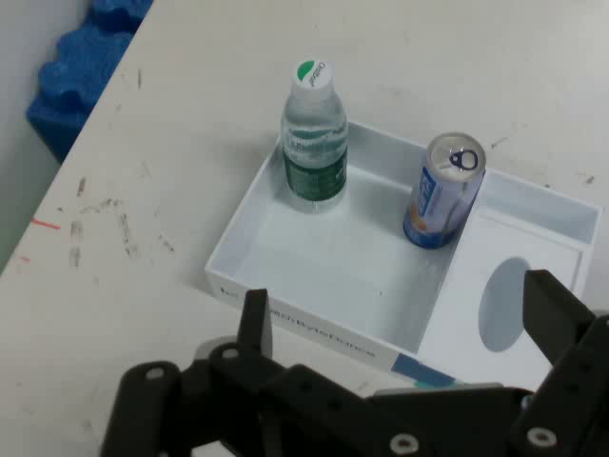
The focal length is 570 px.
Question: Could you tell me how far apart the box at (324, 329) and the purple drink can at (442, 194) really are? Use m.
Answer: 0.153 metres

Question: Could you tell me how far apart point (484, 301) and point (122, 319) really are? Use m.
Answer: 0.334 metres

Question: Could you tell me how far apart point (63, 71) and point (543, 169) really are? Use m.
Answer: 0.605 metres

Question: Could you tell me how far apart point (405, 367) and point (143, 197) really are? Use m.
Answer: 0.323 metres

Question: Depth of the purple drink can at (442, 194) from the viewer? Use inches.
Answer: 18.9 inches

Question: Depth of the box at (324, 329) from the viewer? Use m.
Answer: 0.500 metres

